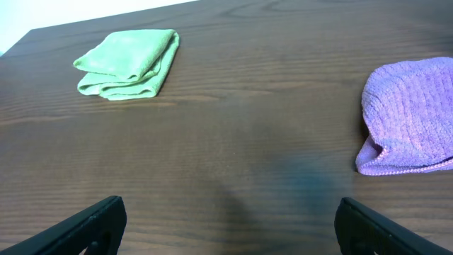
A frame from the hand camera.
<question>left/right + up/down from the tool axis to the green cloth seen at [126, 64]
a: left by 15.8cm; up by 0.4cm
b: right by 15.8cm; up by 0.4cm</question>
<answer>a</answer>
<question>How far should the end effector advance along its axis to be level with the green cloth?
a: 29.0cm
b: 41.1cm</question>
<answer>a</answer>
